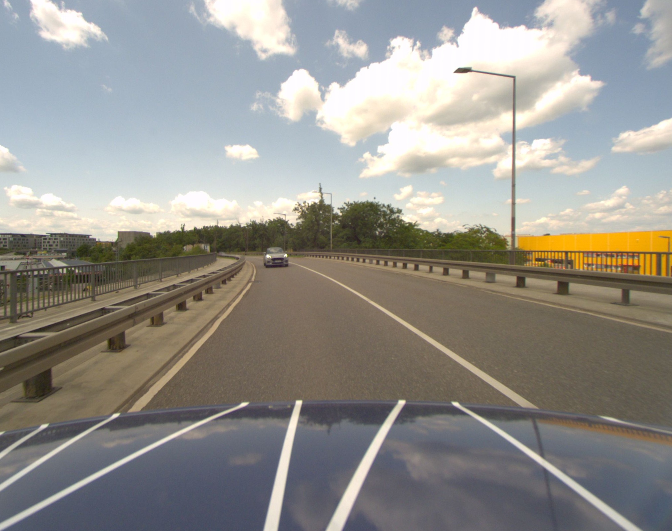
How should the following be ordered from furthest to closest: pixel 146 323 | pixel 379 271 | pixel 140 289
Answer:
1. pixel 379 271
2. pixel 140 289
3. pixel 146 323

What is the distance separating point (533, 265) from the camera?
41.9 feet

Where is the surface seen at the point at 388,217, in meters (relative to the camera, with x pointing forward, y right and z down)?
(44.98, 7.33, -6.99)

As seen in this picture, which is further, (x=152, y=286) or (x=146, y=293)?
(x=152, y=286)

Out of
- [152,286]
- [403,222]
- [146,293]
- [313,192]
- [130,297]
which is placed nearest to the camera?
[130,297]

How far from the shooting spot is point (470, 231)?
4880 cm

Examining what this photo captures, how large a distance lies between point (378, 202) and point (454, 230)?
18476mm

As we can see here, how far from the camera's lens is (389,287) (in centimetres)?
1177

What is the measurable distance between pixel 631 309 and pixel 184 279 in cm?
1534

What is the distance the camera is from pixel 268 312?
777cm

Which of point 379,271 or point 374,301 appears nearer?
point 374,301

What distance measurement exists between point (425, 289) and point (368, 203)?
34.7m

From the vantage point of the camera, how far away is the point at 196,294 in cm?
696

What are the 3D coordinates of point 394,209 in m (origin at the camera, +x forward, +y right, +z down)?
(43.82, 8.02, -7.90)

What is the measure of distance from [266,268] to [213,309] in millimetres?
15778

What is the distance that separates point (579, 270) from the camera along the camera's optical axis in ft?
35.7

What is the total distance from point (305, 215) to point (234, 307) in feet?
154

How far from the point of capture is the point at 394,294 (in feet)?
33.5

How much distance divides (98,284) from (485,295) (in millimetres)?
11021

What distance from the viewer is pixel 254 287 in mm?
12547

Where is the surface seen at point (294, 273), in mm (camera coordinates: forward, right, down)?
(18962, -2655, 460)

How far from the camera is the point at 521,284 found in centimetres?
950

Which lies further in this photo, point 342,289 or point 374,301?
point 342,289
